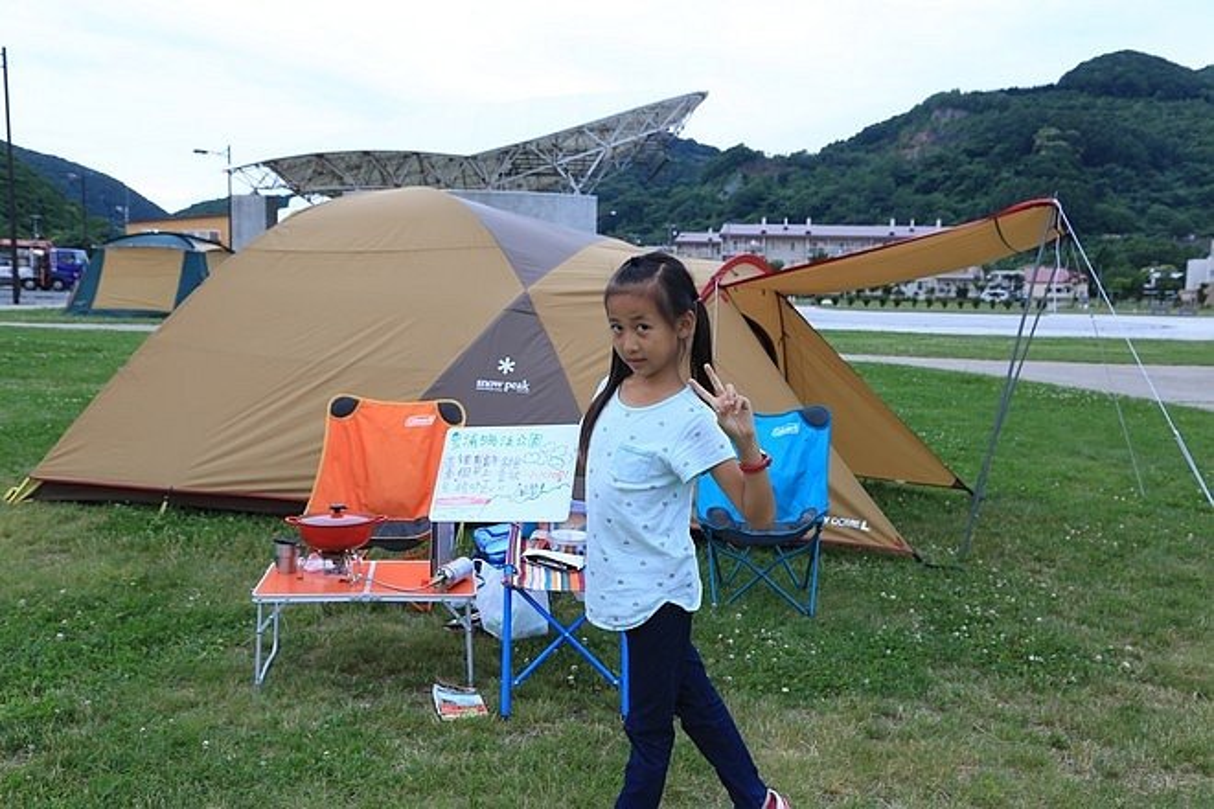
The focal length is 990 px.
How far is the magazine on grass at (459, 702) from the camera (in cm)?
345.8
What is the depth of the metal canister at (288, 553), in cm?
378.1
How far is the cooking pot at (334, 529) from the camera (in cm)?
378.8
